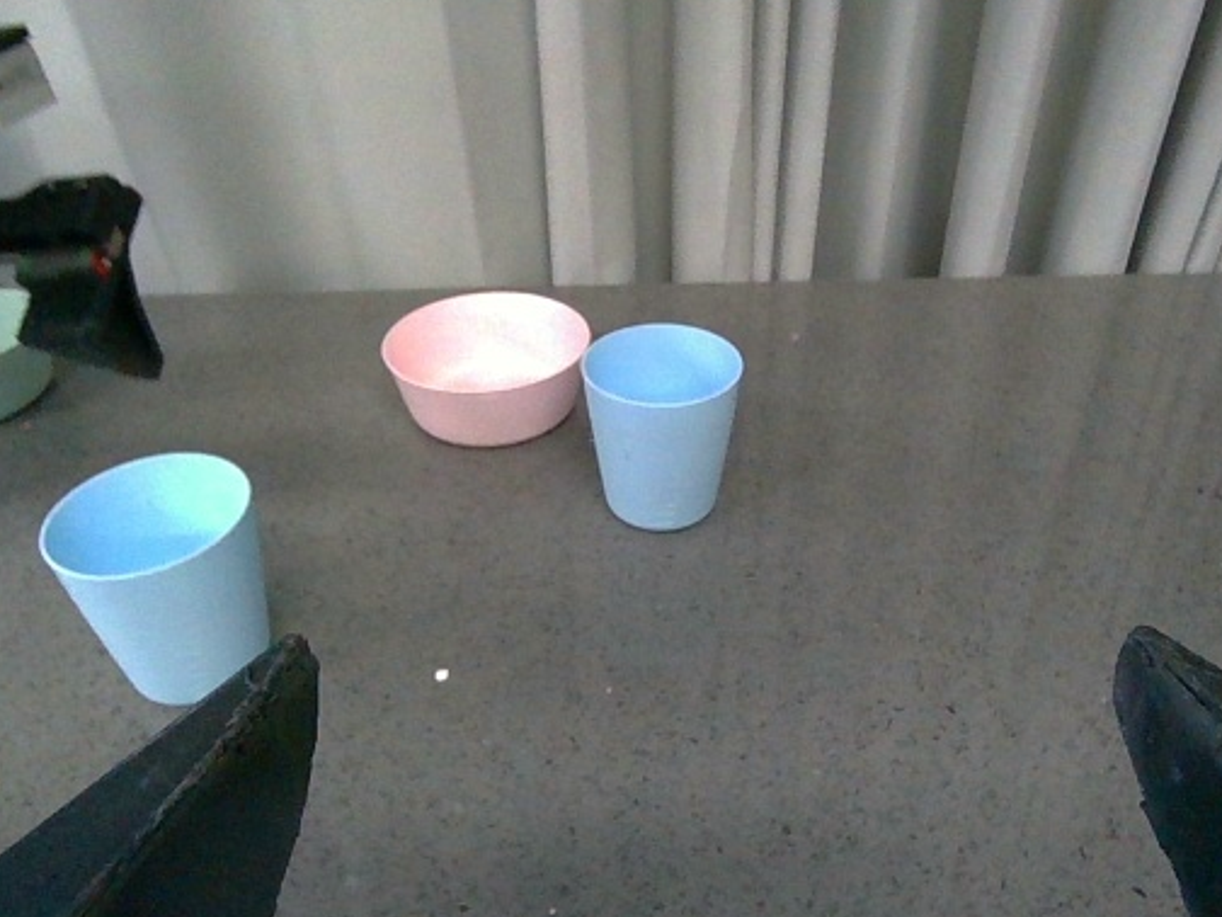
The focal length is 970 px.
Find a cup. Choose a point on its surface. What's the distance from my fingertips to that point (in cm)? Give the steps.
Where the fingertips would meet: at (709, 657), depth: about 10.0 cm
Cup: at (151, 544), depth: about 40.2 cm
Forward = object depth - fingertip depth = 40.2 - 10.0 = 30.2 cm
Right of the fingertips: about -21.0 cm
Down from the fingertips: about 2.1 cm
Total distance = sqrt(forward^2 + right^2 + down^2) = sqrt(30.2^2 + (-21.0)^2 + 2.1^2) = 36.8 cm
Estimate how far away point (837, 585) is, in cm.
45.1
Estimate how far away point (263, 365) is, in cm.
63.2
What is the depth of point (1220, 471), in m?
0.524
